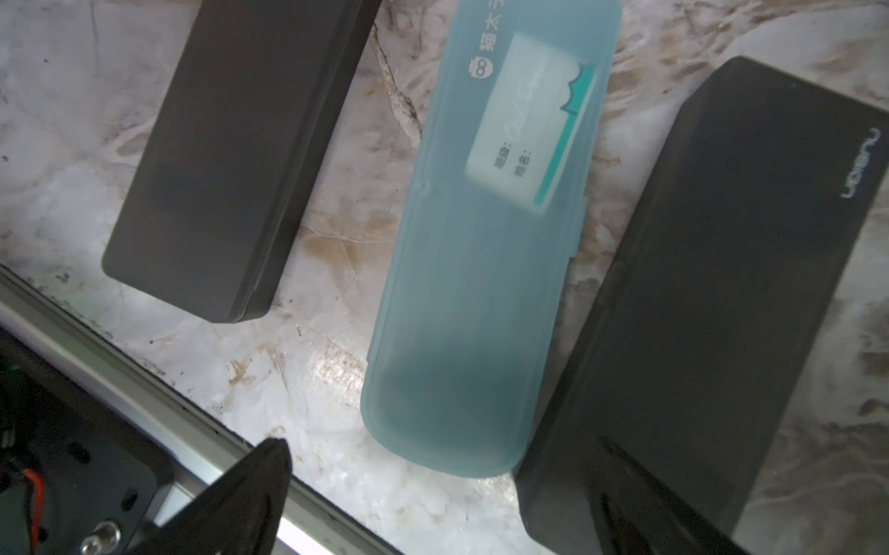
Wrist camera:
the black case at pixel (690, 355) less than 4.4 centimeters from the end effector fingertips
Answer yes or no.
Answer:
No.
